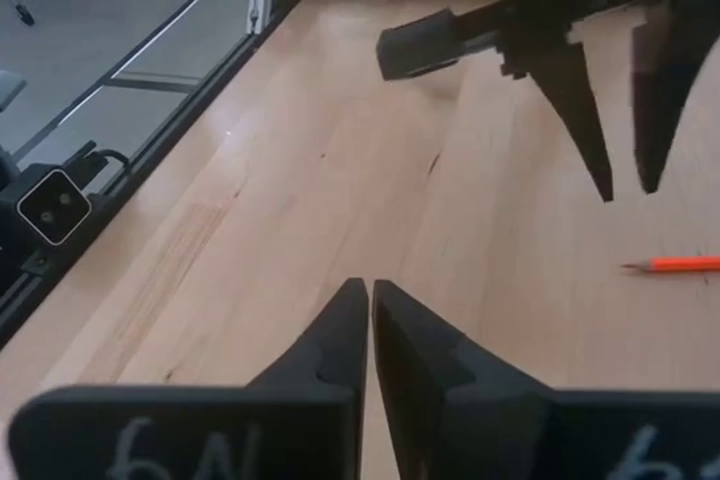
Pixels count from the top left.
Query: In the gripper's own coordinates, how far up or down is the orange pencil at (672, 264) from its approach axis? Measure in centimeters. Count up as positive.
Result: -4.4
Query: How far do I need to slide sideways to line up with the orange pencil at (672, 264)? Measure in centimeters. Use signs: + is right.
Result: +18.6
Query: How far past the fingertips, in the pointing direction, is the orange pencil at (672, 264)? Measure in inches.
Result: 5.1
